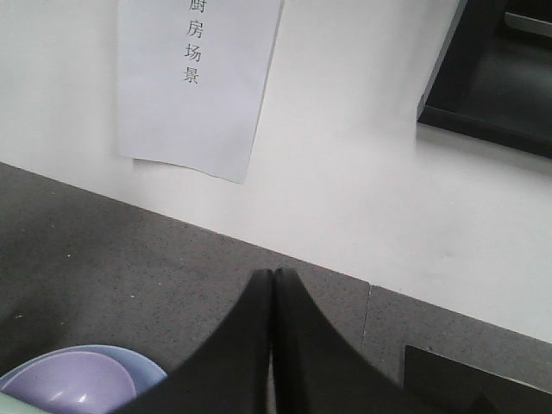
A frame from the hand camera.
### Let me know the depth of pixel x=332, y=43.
53.2cm.

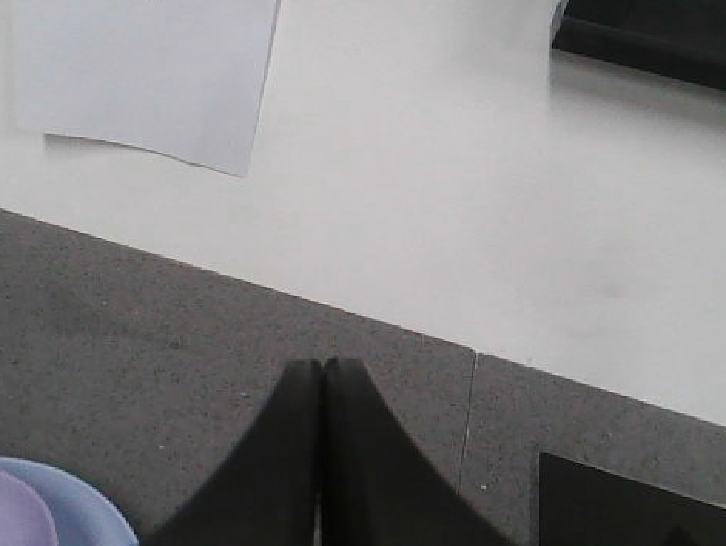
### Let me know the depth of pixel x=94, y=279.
68.7cm.

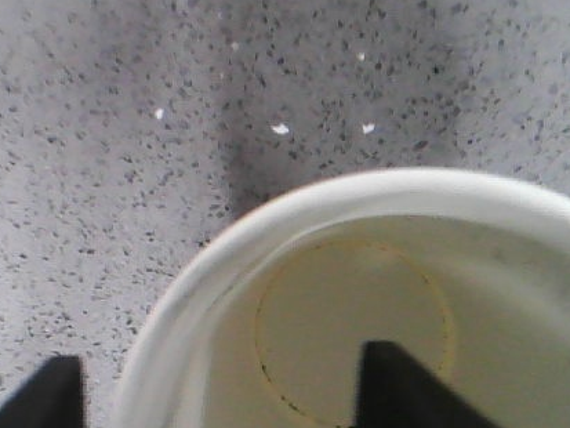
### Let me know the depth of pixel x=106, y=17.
21.8cm.

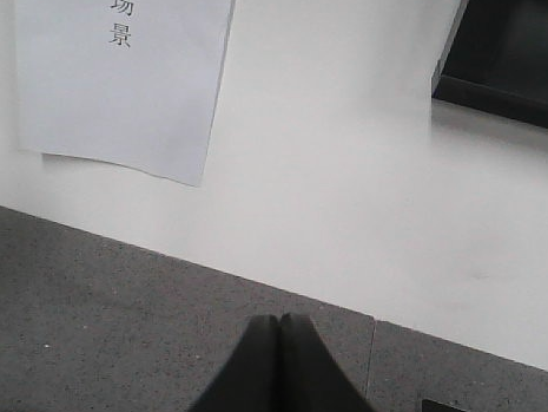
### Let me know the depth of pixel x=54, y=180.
71.5cm.

